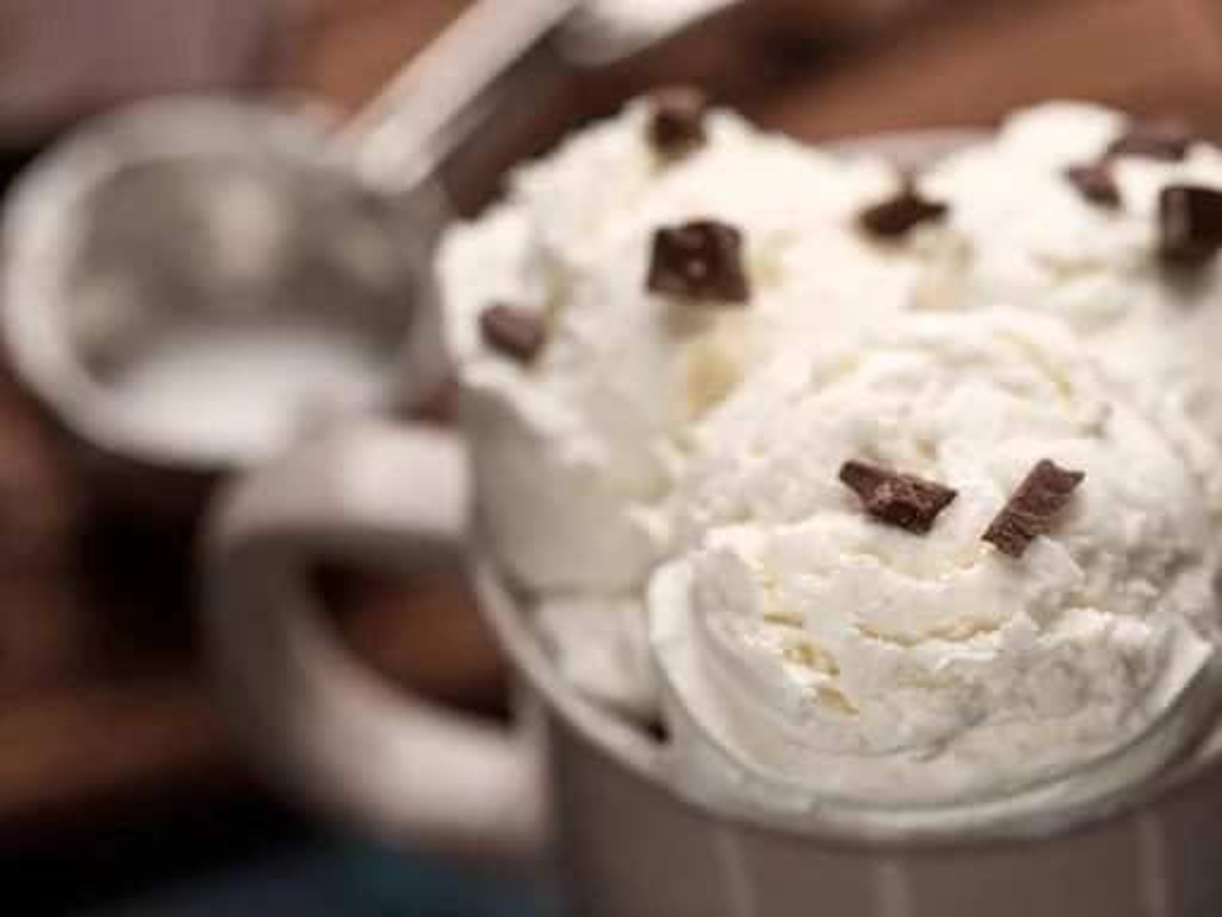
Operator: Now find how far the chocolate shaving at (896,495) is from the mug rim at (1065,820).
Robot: 0.032m
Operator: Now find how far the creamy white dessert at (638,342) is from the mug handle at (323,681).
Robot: 0.090m
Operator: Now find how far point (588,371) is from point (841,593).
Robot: 0.041m
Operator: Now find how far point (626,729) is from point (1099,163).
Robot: 0.068m
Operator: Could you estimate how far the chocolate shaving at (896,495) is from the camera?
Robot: 0.286m
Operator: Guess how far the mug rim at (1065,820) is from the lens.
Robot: 0.295m
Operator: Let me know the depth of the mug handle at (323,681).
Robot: 0.389m
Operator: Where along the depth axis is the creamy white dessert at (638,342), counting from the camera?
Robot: 0.314m
